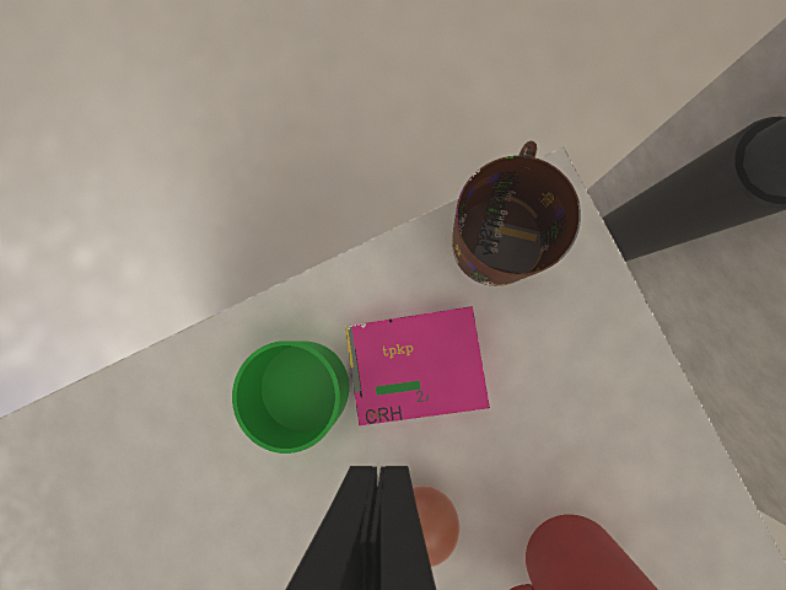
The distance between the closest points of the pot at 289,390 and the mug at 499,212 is 15.5 centimetres.
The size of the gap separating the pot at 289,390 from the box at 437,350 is 0.7 centimetres.
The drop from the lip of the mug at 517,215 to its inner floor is 10.3 centimetres.
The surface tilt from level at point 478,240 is 0°.
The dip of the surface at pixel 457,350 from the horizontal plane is 0°.
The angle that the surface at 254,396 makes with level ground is 87°.
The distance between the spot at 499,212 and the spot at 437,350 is 15.7 centimetres.
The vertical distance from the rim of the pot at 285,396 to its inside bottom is 5.1 centimetres.
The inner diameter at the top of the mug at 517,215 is 9.2 centimetres.
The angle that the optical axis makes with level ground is 83°.
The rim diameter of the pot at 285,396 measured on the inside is 9.4 centimetres.
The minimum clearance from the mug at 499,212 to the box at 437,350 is 2.6 centimetres.
